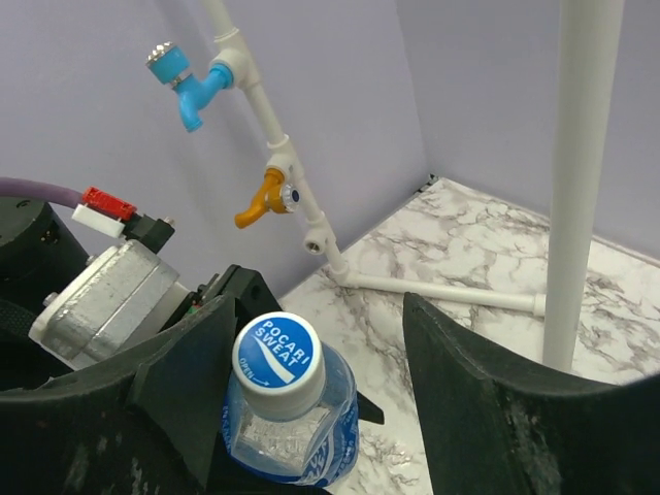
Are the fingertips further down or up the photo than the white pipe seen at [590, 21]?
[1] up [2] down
[2] down
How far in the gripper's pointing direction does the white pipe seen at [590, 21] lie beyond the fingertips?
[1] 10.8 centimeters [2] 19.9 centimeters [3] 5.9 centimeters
[1] 10.8 centimeters
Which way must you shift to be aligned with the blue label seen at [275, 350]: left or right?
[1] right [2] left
[2] left
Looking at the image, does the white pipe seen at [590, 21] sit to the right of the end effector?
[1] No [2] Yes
[2] Yes
